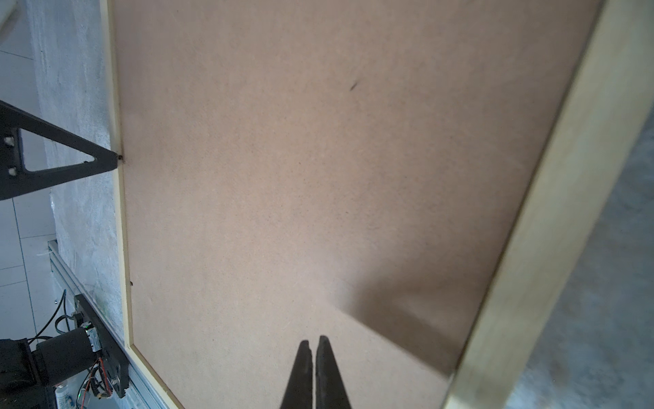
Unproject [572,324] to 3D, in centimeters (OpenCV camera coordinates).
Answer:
(8.9, 3.3, 7.9)

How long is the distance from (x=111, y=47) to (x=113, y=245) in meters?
0.229

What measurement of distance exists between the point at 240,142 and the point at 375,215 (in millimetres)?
96

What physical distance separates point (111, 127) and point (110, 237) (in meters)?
0.154

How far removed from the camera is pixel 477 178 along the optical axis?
8.3 centimetres

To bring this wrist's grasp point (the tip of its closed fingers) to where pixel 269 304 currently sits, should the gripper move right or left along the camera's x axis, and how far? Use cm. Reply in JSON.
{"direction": "left", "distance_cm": 2.9}

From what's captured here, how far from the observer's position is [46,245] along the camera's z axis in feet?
1.736

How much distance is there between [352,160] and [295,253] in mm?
59

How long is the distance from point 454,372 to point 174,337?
25.2cm

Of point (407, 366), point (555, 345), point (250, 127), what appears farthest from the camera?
point (250, 127)

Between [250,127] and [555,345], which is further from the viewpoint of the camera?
[250,127]

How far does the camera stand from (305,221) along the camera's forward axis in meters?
0.126

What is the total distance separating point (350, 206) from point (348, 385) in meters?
0.094

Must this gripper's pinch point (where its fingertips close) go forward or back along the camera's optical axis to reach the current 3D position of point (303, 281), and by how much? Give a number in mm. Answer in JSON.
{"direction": "forward", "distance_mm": 39}

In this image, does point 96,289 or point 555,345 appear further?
point 96,289

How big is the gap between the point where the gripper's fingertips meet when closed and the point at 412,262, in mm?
55

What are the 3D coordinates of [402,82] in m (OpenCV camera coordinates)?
(0.034, -0.051, 0.091)

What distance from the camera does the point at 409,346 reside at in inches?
4.24

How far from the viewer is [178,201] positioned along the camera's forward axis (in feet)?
0.636

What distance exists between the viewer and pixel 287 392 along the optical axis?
2.63 inches

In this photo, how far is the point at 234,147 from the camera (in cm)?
14.8

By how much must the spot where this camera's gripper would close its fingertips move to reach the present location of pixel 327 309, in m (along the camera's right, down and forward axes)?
(0.008, -0.004, 0.033)

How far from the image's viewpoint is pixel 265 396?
0.547ft

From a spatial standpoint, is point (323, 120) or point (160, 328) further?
point (160, 328)

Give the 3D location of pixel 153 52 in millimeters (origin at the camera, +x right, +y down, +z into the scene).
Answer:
(-128, -124, 181)

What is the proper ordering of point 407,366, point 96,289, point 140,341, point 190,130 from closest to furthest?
point 407,366
point 190,130
point 140,341
point 96,289

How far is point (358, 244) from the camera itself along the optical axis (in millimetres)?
112
